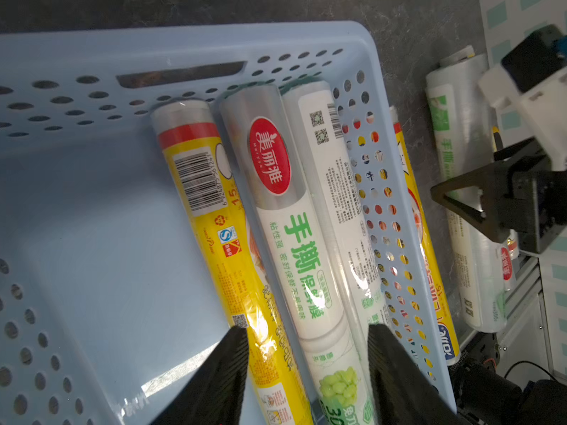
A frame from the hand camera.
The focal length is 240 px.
How far is point (556, 74) from point (468, 17) (meters)? Roughly is fine.
Answer: approx. 0.30 m
Depth order question: does point (269, 397) come after point (47, 355) going away from the camera? Reply YES or NO.
Answer: YES
Can you tell me which is farther away, point (208, 396) or point (156, 285)?
Answer: point (156, 285)
